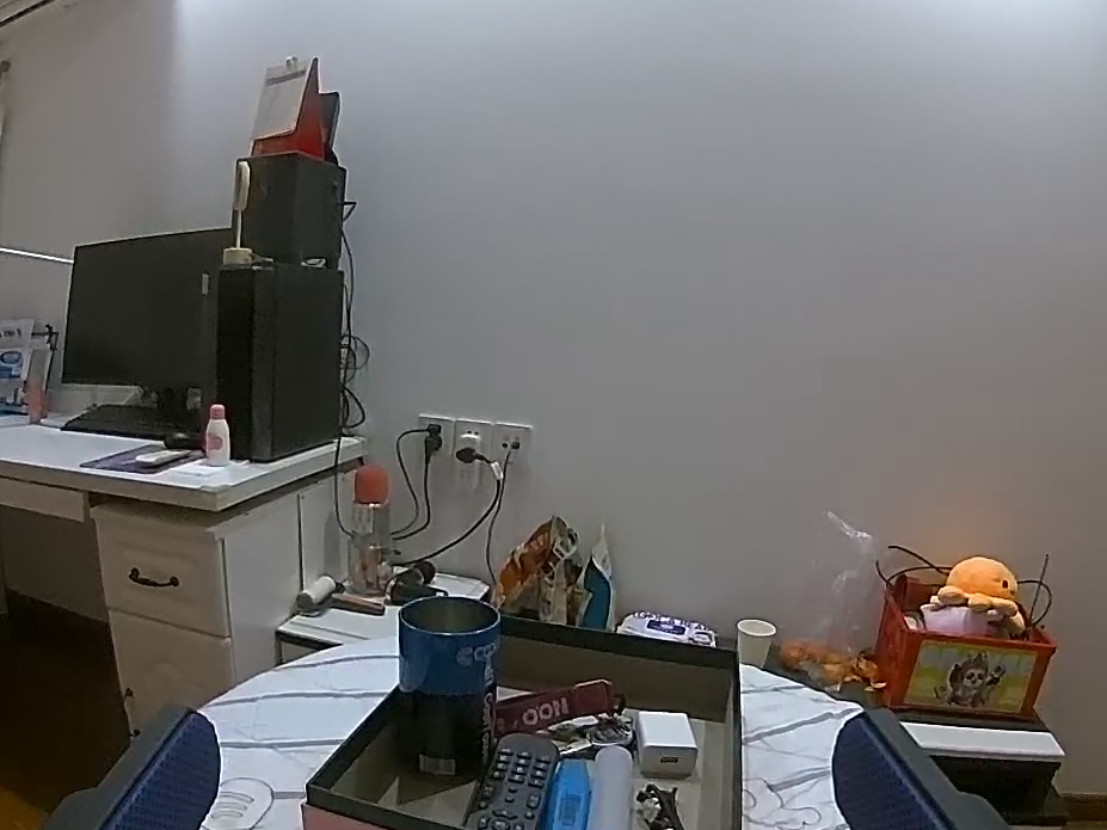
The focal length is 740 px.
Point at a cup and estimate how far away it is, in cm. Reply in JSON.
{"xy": [446, 639], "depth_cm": 43.4}
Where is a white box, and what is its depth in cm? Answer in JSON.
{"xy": [664, 736], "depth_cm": 49.9}
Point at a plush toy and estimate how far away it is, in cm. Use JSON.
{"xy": [983, 585], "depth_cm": 117.4}
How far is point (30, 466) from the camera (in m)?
1.183
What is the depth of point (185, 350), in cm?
147.1
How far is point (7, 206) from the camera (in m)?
1.734
